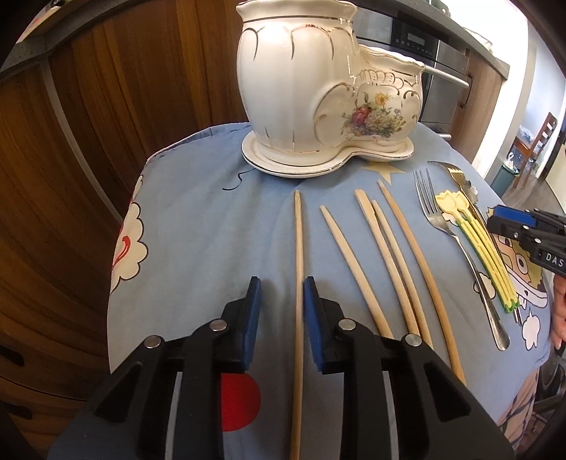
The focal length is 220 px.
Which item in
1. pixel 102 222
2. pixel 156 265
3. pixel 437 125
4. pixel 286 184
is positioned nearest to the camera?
pixel 156 265

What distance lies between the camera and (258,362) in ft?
0.32

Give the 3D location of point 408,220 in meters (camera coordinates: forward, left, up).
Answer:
(0.159, -0.106, 0.010)

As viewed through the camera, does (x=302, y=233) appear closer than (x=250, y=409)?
No

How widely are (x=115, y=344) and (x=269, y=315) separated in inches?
4.17

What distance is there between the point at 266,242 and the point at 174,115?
0.33m

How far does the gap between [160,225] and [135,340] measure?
8.9cm

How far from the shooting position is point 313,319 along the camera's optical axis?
0.282 feet

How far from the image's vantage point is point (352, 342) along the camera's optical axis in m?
0.07

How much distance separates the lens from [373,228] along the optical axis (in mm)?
150

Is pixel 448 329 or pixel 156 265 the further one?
pixel 156 265

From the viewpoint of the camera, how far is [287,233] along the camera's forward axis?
14.9 cm

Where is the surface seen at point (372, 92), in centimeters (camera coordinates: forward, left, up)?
(13.0, -7.0, 10.6)

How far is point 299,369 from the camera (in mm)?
96

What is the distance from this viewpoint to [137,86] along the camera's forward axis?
0.24m

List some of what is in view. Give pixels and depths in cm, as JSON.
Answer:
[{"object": "fragile ceramic holder", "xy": [318, 88], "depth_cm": 11.1}, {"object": "blue cartoon-print cloth", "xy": [198, 219], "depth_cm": 15.4}, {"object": "fork", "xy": [435, 219], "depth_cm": 15.9}]

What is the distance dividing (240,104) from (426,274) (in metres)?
0.39

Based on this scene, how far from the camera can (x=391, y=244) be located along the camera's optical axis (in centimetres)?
14.2
